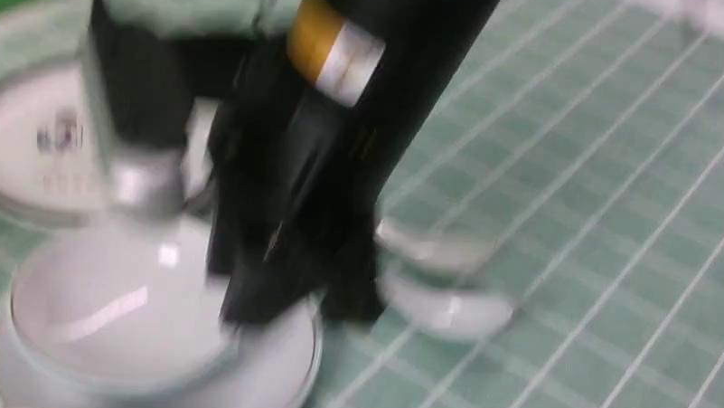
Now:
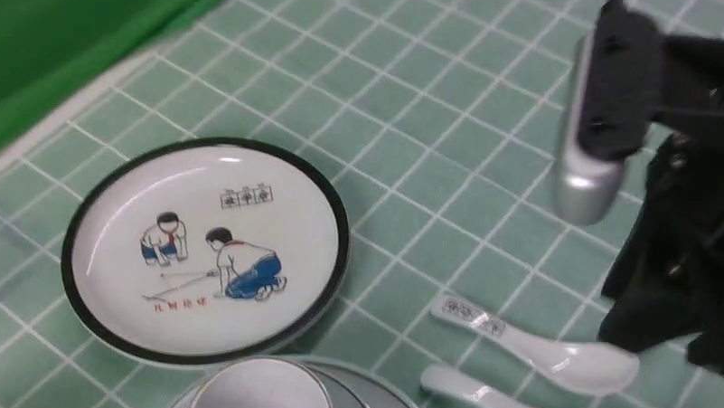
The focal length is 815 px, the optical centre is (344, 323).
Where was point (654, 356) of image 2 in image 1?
[506, 253]
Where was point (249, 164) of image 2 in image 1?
hidden
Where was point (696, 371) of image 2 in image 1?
[542, 266]
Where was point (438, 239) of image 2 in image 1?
hidden
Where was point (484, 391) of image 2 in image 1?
hidden
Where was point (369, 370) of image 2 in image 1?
hidden
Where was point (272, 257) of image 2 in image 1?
hidden
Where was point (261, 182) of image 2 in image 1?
hidden
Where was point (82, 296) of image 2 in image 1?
out of view
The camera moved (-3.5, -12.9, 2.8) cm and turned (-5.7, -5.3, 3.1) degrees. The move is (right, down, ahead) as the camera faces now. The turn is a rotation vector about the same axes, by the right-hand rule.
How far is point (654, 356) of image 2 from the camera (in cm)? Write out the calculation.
In image 1: (506, 253)
Lens distortion: small
With the camera's turn undone = (506, 253) rotated by (5.7, 5.3, -3.1) degrees = (583, 157)
Disparity in y = 157 − 356 = -199 px
Pixels from centre = 157 − 323 = -166 px
Depth = (focal length × move down − pixels from centre × move ahead) / disparity = (815 × (-12.9) − (-166) × 2.8) / (-199) = (-10513.5 − (-464.8)) / (-199) = -10048.7 / (-199) = 50.5 cm
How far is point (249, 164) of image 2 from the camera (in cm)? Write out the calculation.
In image 1: hidden, so can't triangulate
Depth ≈ 57.9 cm
